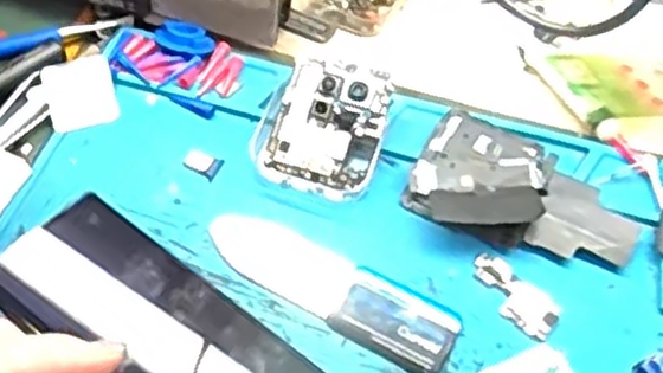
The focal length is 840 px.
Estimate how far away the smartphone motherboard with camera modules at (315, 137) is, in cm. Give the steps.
Edges: (342, 60), (303, 189)
Actual span ≈ 7.1 cm
Apparent span = √((342 - 303)² + (189 - 60)²) = 135 px
Depth = focal length × actual span / apparent span = 840 × 7.1 / 135 = 44.2 cm
